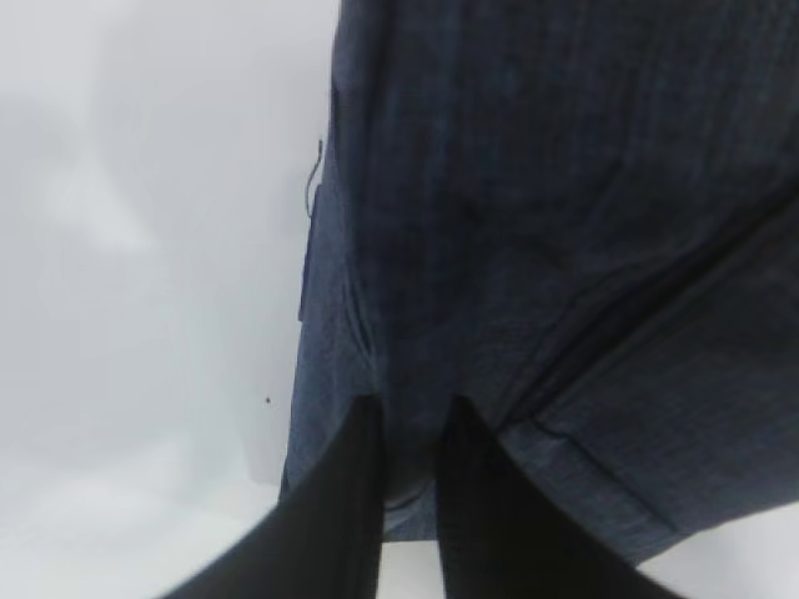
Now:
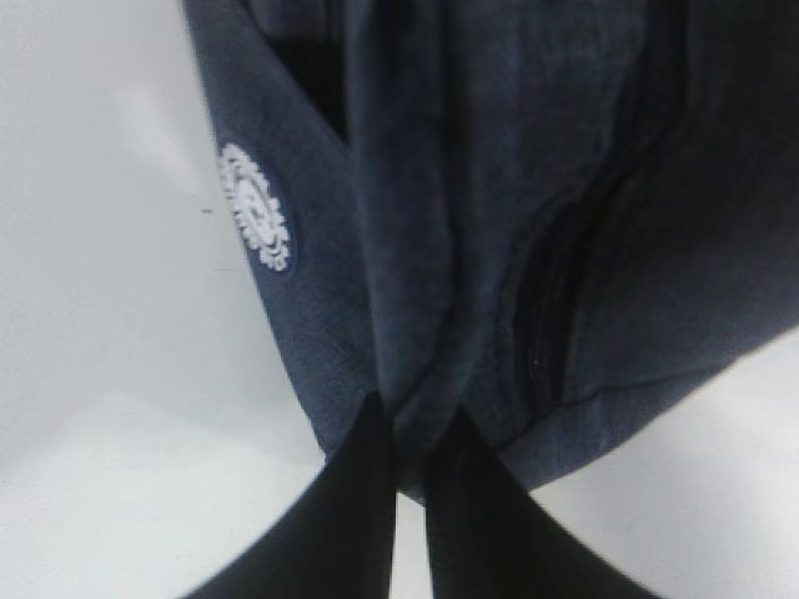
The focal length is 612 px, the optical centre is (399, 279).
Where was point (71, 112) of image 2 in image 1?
[136, 346]
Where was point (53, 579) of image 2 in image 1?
out of view
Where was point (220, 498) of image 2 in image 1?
out of view
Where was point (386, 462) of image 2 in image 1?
on the gripper
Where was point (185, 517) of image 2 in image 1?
out of view
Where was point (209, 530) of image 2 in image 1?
out of view
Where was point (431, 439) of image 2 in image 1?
on the gripper
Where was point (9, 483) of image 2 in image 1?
out of view
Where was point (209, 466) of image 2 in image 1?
out of view
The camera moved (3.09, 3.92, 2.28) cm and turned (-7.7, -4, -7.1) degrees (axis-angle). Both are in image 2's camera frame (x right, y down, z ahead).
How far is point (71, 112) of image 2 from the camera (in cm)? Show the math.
In image 1: (136, 346)
Lens distortion: small
With the camera's turn undone = (136, 346) rotated by (7.7, 4, 7.1) degrees = (185, 234)
Parallax in y = 234 − 112 = 122 px
Pixels from centre = 234 − 279 = -45 px
Depth = (focal length × move down − pixels from centre × move ahead) / parallax = (612 × 3.92 − (-45) × 2.28) / 122 = (2399.04 − (-102.6)) / 122 = 2501.64 / 122 = 20.5 cm
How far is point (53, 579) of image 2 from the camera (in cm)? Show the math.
In image 1: out of view, so can't triangulate
Depth by eye ≈ 17.4 cm
